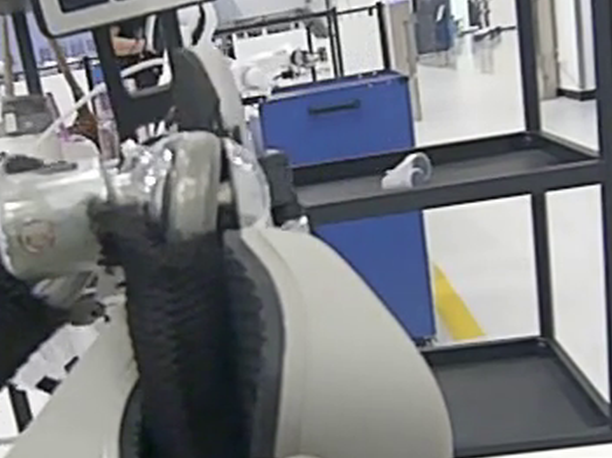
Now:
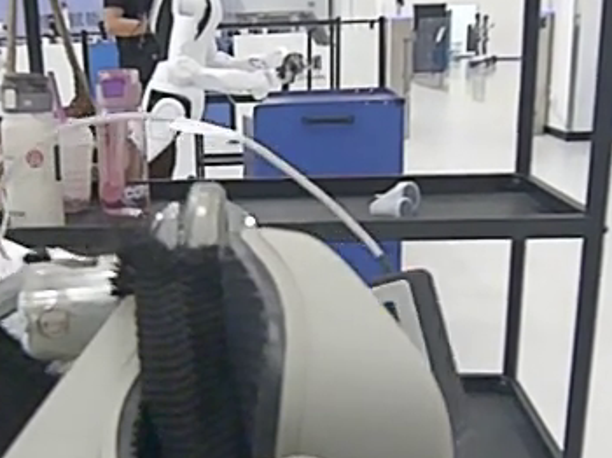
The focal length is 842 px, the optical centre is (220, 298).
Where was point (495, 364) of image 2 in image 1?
[531, 327]
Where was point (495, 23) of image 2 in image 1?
out of view
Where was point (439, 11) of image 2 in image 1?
out of view
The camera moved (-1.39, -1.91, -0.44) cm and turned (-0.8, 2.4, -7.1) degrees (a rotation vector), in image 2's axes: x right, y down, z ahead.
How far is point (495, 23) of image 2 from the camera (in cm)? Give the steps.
In image 1: out of view, so can't triangulate
Estimated depth ~ 532.1 cm
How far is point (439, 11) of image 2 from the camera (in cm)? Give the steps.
In image 1: out of view, so can't triangulate
Estimated depth ~ 544.1 cm
